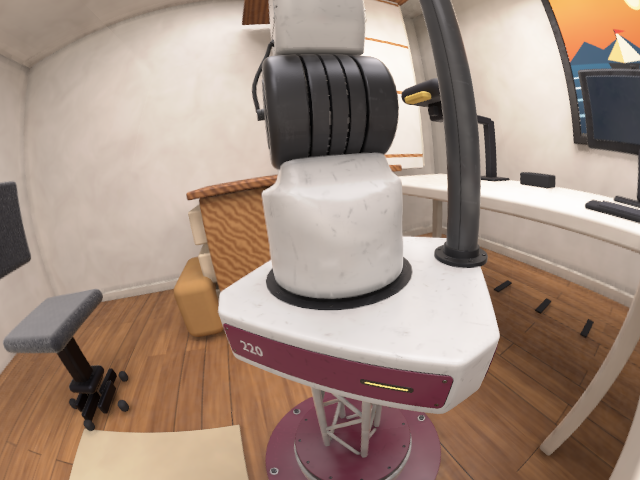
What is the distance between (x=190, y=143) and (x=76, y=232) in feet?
4.704

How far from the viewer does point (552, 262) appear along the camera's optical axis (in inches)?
53.22

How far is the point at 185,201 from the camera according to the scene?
1838 millimetres

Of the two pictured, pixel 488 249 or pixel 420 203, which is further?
pixel 420 203

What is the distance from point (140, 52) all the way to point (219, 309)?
2.510 metres

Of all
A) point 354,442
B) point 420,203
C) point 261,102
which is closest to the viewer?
point 354,442

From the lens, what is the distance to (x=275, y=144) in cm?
24.3

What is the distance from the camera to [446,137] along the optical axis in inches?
11.67

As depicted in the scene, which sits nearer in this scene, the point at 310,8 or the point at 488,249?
the point at 310,8

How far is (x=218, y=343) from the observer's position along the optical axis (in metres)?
1.209

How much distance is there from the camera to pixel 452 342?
180mm

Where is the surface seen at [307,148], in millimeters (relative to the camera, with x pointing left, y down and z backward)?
(14, -100, -256)

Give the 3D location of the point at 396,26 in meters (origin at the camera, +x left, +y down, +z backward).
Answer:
(-0.596, -1.663, -1.340)

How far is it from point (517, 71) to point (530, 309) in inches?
72.74

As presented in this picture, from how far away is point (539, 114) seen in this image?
119.1 centimetres

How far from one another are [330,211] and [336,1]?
259 millimetres

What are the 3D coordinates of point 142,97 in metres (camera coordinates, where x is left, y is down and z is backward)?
(1.512, -1.214, -1.461)

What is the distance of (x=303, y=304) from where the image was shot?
27.4 centimetres

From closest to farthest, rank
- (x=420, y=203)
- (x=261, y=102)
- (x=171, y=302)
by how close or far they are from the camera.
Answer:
(x=171, y=302) → (x=261, y=102) → (x=420, y=203)

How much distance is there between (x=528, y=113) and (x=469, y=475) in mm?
2301

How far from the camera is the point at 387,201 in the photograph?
0.263 meters

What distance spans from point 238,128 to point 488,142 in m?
1.816

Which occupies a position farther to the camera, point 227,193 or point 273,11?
point 227,193
